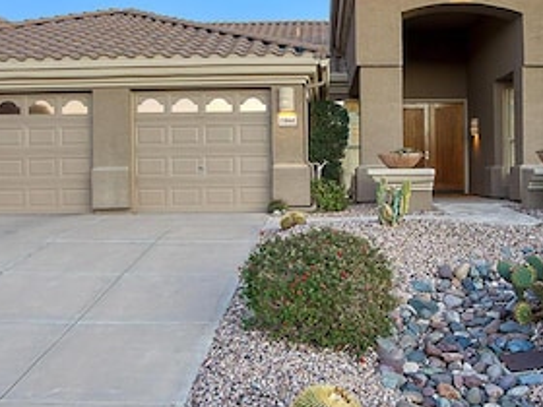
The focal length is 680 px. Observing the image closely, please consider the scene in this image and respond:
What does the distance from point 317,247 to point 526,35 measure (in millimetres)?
9743

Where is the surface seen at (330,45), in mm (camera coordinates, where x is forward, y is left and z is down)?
(19050, -1706, -4521)

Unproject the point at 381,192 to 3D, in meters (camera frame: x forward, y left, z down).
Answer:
(9.31, -1.54, -0.15)

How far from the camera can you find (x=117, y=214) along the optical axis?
12562 mm

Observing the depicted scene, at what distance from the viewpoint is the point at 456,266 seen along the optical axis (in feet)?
22.6

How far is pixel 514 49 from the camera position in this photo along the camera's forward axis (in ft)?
44.3

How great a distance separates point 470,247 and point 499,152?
25.5 feet

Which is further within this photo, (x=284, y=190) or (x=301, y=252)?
(x=284, y=190)

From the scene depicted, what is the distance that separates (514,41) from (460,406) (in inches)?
427

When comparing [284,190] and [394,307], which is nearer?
[394,307]

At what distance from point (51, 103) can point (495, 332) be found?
33.5 feet

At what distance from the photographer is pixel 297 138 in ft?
40.6

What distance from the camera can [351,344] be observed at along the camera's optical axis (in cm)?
511

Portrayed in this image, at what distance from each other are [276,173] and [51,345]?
7.07 metres

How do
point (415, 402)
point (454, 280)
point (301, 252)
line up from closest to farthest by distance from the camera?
point (415, 402), point (301, 252), point (454, 280)

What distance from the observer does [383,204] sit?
29.7 ft

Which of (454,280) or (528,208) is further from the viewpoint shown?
(528,208)

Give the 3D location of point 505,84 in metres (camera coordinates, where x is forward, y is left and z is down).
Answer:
(14.61, -5.25, -2.68)

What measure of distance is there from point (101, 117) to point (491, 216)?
7.25 m

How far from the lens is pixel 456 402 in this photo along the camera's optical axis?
4.57 metres

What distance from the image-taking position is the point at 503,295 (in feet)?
20.2

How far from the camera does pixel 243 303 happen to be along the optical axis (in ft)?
20.9

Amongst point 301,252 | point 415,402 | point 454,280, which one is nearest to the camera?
point 415,402
